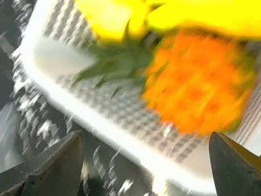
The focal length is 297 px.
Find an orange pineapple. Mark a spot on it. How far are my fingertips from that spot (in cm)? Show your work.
Where the fingertips would meet: pixel (145, 139), depth ≈ 14.9 cm
Orange pineapple: pixel (199, 84), depth ≈ 25.0 cm
Forward = object depth − fingertip depth = 25.0 − 14.9 = 10.1 cm
Right of the fingertips ≈ 4.4 cm
Down from the fingertips ≈ -3.4 cm
Total distance = √(forward² + right² + down²) = √(10.1² + 4.4² + (-3.4)²) = 11.5 cm
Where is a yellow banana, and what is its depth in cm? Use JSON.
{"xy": [229, 0], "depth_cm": 23.3}
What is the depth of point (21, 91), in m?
0.456
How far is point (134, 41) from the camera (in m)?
0.318
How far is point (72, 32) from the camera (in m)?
0.350
